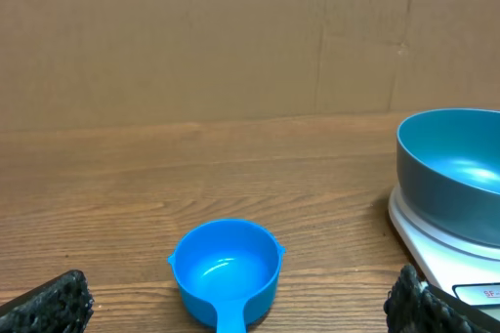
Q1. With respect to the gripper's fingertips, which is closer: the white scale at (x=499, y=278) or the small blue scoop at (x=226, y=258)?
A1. small blue scoop

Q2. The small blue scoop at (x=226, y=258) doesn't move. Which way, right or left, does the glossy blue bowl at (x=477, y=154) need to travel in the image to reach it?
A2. left

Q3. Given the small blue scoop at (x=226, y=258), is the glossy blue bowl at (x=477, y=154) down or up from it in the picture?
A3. up

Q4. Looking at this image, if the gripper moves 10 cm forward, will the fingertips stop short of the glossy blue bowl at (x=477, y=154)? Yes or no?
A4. yes

